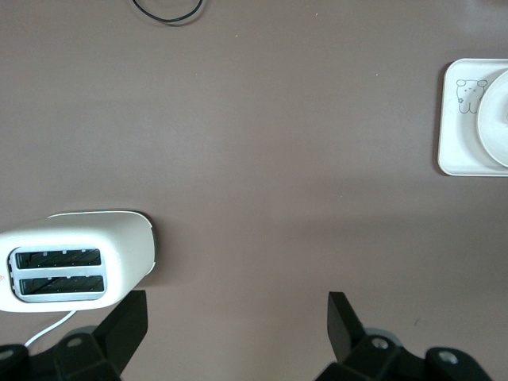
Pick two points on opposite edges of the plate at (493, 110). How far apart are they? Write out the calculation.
Actual span: about 14.3 cm
Edge pixels: (492, 82), (492, 157)
Span in the image = 157 - 82 = 75 px
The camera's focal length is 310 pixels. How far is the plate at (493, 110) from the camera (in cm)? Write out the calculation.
Depth = focal length * actual span / span in the image = 310 * 14.3 / 75 = 59.1 cm
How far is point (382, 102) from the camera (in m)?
0.60
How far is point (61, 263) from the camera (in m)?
0.49
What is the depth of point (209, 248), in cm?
62.8
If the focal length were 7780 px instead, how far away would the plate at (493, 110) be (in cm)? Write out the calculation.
Depth = focal length * actual span / span in the image = 7780 * 14.3 / 75 = 1483.4 cm
